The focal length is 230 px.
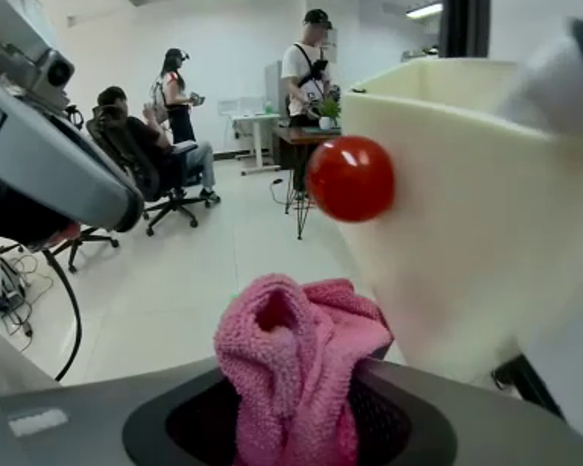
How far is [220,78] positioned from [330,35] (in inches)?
69.78

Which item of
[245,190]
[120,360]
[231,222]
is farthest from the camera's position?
[245,190]

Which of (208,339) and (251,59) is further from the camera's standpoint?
(251,59)

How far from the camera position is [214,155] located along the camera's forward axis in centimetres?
366.0

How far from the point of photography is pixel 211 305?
122.8 centimetres

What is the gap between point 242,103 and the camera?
273.2 centimetres

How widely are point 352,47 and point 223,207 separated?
3188 mm

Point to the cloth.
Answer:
[295,386]

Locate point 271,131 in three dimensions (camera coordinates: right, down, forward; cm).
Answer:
(-30.2, -149.4, 321.9)

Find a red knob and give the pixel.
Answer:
[348,178]

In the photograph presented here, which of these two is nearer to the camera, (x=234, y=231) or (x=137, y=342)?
(x=137, y=342)

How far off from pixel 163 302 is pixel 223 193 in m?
1.565

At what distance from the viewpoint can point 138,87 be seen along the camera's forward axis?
2794mm

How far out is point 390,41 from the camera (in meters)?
2.970

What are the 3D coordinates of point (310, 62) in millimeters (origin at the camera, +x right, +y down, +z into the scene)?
(159, -1470, 1731)

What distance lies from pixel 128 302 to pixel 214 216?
1.092 metres

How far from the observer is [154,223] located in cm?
186.2

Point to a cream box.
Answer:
(495, 195)

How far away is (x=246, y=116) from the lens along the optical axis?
2.728 metres

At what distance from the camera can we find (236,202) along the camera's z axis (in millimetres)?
2337
